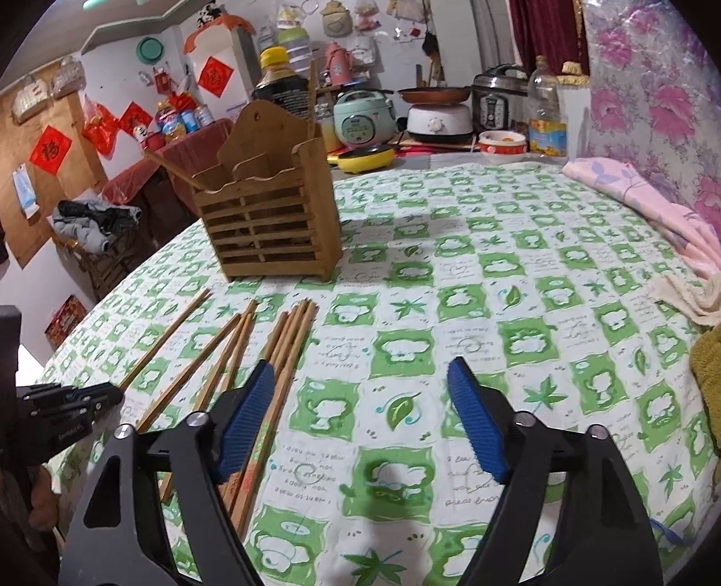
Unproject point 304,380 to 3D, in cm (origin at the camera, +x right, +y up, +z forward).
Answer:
(-4.0, -6.3, 19.2)

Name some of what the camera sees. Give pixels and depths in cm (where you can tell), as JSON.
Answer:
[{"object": "pink cloth", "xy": [657, 212]}, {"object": "green-and-white patterned cloth", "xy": [498, 317], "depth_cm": 20.2}, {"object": "towel", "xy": [711, 399]}, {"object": "holder", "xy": [274, 226], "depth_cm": 26.9}, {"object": "loose chopsticks", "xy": [270, 344], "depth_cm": 22.3}]

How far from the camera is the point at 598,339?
0.157 m

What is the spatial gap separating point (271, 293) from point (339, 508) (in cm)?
22.2

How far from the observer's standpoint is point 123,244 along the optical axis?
1.432 metres

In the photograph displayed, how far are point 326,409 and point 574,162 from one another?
62.8 cm

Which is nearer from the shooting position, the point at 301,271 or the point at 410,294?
the point at 410,294

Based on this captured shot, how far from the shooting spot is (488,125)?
71.3cm

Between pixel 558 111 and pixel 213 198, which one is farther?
pixel 558 111

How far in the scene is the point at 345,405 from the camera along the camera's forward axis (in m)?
0.170

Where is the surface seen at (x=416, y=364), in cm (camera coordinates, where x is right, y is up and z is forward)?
(3.8, -4.9, 18.5)

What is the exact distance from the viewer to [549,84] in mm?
433

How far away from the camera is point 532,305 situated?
20.1 centimetres

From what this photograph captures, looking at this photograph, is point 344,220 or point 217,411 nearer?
point 217,411

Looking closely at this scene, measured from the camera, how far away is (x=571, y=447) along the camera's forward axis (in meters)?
0.056

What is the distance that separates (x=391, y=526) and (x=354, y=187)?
0.543 m

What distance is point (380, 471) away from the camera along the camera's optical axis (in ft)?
0.428

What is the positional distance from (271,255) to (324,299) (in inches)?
3.34
